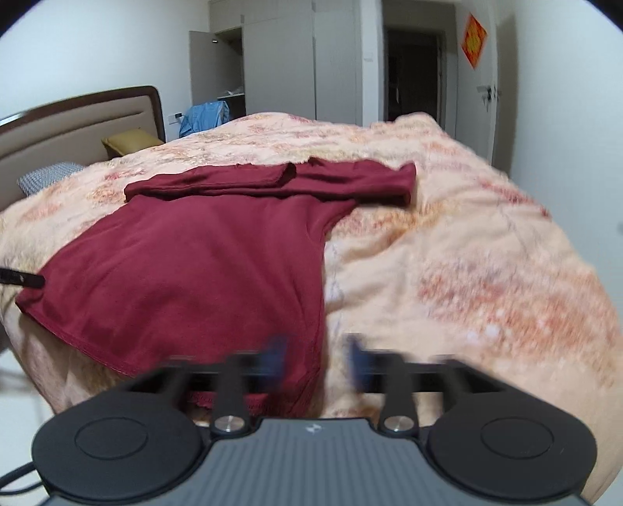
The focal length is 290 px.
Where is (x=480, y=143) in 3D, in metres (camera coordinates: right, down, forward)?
(1.342, -1.011, 1.881)

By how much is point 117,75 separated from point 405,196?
8.647ft

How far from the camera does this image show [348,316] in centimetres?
19.0

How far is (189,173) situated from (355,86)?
8.367ft

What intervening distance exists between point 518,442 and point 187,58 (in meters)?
3.449

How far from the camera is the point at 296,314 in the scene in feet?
0.628

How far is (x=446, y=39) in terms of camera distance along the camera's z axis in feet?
8.865

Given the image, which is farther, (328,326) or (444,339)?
(328,326)

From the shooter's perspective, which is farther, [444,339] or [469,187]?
[469,187]

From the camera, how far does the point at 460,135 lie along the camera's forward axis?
91.17 inches

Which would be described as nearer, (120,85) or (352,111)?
(120,85)

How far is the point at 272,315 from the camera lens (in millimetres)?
191

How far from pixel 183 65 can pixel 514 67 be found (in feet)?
10.385

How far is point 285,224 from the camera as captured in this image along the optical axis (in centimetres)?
29.3

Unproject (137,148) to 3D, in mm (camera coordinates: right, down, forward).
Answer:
(-1190, -815, 1561)

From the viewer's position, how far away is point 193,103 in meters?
2.548

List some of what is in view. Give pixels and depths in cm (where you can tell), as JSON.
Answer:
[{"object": "checked pillow", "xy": [49, 177]}, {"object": "padded headboard", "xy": [78, 129]}, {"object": "dark red shirt", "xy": [203, 265], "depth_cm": 22.9}, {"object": "peach floral quilt", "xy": [467, 273], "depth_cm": 21.9}]

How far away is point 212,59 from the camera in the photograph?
255.7 centimetres
